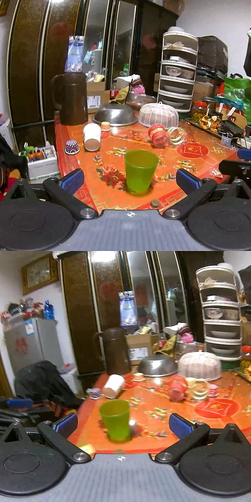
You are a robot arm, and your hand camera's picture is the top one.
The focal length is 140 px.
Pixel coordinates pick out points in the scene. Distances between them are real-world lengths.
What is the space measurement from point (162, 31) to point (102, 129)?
1.549 m

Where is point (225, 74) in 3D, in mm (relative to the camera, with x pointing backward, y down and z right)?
(-1115, -534, 990)

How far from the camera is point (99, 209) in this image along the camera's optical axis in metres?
0.257

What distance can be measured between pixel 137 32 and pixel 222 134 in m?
1.291

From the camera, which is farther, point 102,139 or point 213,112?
point 213,112

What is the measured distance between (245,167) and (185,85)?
0.802 m

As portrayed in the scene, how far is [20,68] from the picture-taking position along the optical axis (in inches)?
35.13

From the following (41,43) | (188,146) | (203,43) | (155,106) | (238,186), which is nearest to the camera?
(238,186)

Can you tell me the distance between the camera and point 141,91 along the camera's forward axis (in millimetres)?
954

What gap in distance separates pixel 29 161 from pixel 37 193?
1208mm

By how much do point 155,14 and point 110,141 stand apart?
1.646m

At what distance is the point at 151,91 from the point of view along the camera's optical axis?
5.606ft

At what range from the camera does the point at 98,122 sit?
0.715 meters

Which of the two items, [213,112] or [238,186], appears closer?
[238,186]

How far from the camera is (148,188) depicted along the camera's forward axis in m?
0.322

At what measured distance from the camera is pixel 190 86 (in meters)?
0.824

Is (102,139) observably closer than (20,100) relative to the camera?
Yes

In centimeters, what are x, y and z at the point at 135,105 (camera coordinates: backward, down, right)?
(-97.7, -13.8, 6.5)

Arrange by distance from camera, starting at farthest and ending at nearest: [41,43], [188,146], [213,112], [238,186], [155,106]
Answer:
1. [41,43]
2. [213,112]
3. [155,106]
4. [188,146]
5. [238,186]

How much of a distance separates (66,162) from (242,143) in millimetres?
796

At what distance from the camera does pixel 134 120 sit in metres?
0.766

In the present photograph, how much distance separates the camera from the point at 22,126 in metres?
1.055

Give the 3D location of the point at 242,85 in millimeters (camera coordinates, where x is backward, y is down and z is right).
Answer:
(-835, -342, 926)
